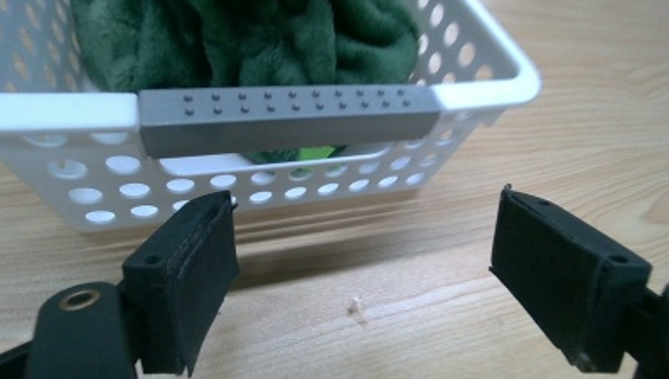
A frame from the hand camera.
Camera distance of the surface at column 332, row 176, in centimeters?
14.9 cm.

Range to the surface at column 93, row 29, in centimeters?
14.0 cm.

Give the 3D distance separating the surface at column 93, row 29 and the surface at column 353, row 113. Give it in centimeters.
11.5 cm.

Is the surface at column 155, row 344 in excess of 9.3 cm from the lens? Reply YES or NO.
NO.

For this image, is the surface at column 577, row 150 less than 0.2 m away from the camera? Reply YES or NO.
NO.

